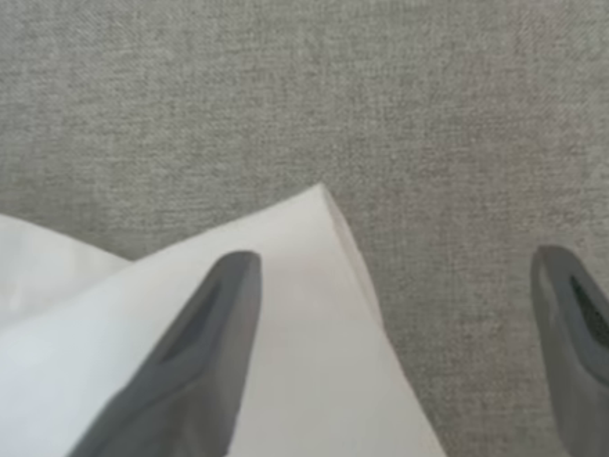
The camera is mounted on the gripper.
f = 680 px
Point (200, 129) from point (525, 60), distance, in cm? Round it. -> about 7 cm
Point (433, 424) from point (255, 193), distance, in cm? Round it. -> about 6 cm
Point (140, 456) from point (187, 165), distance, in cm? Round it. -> about 8 cm
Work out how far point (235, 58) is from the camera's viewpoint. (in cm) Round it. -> about 15 cm
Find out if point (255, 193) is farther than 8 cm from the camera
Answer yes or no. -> yes
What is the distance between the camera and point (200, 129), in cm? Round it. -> about 15 cm
